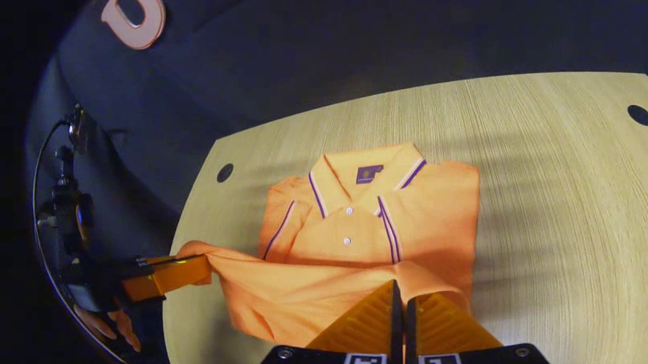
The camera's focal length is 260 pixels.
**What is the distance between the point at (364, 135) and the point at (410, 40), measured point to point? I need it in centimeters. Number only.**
19.5

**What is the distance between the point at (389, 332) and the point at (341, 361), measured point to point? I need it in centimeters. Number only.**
3.4

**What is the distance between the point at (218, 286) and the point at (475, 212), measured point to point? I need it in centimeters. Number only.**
40.6

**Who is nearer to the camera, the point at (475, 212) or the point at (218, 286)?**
point at (475, 212)

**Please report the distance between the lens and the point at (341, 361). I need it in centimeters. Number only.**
6.6

